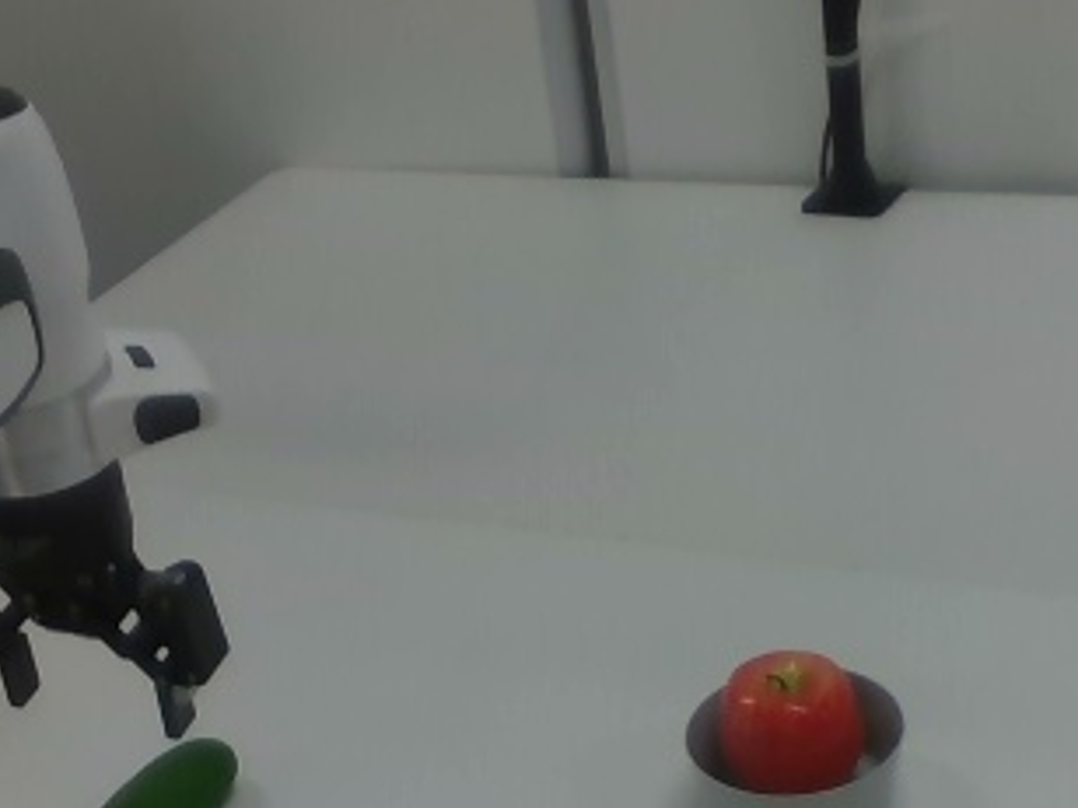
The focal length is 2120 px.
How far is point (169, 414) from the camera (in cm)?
99.3
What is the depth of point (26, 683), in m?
1.123
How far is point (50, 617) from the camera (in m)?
1.065
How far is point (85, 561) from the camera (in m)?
1.014
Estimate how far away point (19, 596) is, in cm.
105.0
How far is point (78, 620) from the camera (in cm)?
104.7
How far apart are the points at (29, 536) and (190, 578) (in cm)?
8.2
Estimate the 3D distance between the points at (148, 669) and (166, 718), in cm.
3.4
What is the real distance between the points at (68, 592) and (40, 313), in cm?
17.4
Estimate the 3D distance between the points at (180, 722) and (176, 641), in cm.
6.3
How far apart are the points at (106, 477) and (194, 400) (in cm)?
5.6
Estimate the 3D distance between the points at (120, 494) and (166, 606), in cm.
5.8
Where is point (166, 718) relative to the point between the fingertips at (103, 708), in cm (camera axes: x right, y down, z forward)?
3.9, 0.4, -3.1
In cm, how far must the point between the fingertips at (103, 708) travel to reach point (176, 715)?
5.2
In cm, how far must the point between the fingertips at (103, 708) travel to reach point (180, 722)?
5.2
